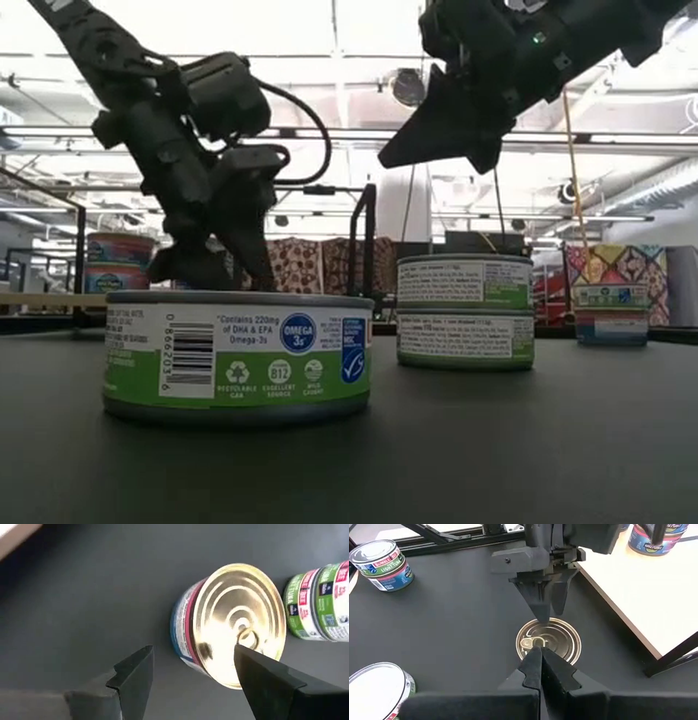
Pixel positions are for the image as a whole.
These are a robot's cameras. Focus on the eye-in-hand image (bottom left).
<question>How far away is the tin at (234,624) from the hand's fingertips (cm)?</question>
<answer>3.6 centimetres</answer>
